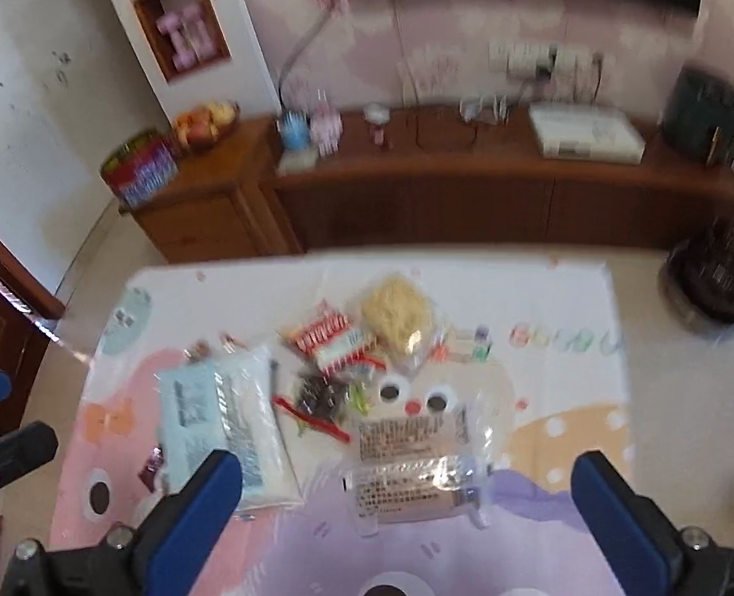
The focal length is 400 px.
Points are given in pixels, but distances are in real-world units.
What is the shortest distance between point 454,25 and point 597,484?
1326mm

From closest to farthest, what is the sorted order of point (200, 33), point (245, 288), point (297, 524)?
point (297, 524), point (245, 288), point (200, 33)

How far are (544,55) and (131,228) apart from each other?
2177mm

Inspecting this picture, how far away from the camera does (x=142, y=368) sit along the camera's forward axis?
17.47 inches

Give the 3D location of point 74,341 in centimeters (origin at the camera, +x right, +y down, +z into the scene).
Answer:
(-146.9, 16.7, 155.0)

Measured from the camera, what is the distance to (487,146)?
104.8 centimetres

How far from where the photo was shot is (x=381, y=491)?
10.38 inches

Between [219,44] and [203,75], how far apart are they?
127mm

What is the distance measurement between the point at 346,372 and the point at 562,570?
0.257 m

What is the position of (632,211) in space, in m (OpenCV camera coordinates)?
(0.813, -0.296, 0.999)

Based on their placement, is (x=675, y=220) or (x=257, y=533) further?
(x=675, y=220)

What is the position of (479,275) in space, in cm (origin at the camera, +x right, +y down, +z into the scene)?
(12.1, -2.5, 41.1)

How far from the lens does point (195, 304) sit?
48.2cm

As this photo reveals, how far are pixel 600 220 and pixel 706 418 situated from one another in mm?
704

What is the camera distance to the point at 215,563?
28.7 cm

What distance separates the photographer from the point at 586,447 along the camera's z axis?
0.280m

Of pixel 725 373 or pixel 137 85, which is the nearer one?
pixel 725 373

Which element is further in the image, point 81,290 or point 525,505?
point 81,290

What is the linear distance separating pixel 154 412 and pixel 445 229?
1.047 m

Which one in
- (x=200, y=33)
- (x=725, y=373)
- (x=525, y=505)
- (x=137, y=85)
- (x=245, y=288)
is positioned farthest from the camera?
(x=137, y=85)

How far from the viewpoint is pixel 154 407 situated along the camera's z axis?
0.405 meters

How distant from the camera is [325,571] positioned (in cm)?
26.9

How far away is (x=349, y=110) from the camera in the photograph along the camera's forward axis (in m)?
1.333
